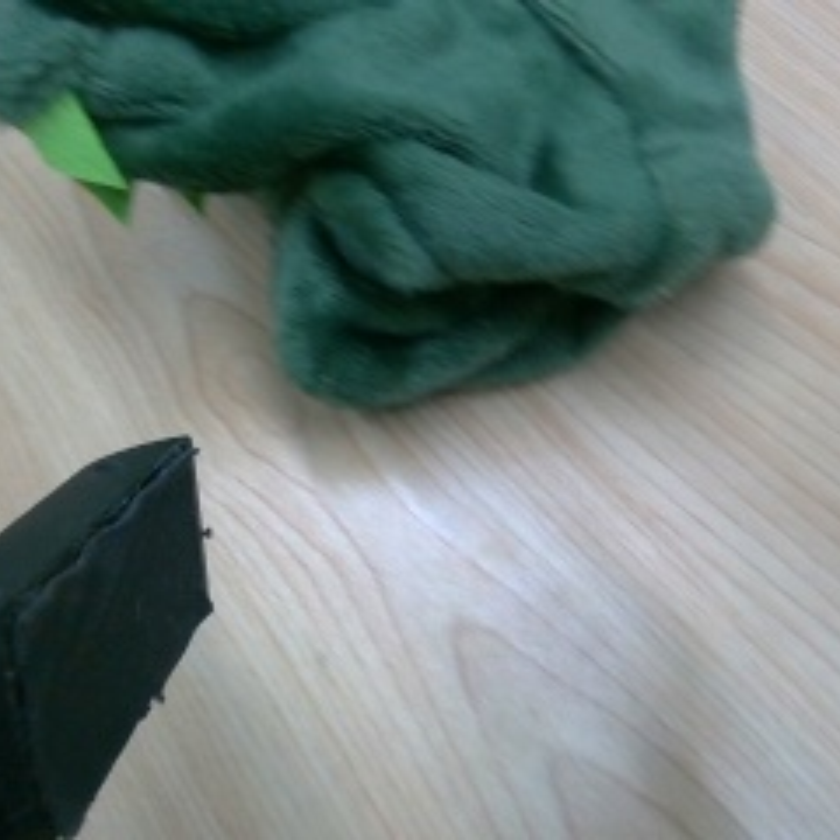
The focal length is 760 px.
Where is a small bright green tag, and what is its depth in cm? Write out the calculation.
Location: (61, 131)
Edges: (47, 111), (125, 219)
Size in pixels = √((125 − 47)² + (219 − 111)²) = 133 px
Real size ≈ 2.2 cm
Depth = focal length × real size / size in pixels = 760 × 2.2 / 133 = 12.6 cm
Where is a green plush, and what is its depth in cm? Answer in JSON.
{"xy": [491, 148], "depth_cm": 12.8}
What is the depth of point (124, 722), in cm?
7.4
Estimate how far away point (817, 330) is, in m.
0.175
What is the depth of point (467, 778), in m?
0.131
